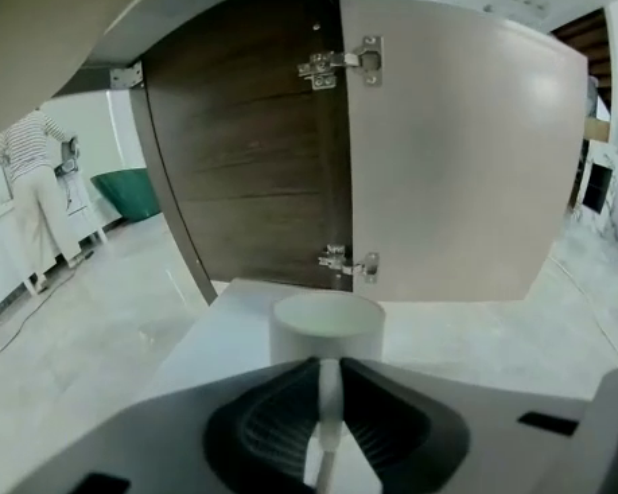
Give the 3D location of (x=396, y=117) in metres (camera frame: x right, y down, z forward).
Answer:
(0.102, -0.158, 0.210)

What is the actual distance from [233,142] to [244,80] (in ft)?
0.32

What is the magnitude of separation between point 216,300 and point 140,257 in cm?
127.4

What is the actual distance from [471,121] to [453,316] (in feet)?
1.87

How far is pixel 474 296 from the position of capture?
0.30 meters

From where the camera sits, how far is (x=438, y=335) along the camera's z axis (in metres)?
0.48

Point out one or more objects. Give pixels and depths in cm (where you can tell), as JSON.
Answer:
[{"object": "white cup", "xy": [326, 323]}, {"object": "open cabinet door", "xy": [461, 156], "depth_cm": 20.9}]

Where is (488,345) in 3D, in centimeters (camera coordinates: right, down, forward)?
(50.6, 27.6, 41.2)

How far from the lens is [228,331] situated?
34.1cm

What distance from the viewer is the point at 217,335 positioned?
0.33 m

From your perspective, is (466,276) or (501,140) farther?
(466,276)

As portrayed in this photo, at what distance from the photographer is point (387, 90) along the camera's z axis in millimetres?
198

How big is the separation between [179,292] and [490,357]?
117.6cm

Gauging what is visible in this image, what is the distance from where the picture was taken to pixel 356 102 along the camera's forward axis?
0.21 metres

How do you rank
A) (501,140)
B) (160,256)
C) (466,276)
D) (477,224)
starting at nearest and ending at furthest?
(501,140)
(477,224)
(466,276)
(160,256)

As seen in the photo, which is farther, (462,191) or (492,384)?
(492,384)

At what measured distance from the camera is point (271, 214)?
0.36 m

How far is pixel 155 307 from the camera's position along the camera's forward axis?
76.0cm
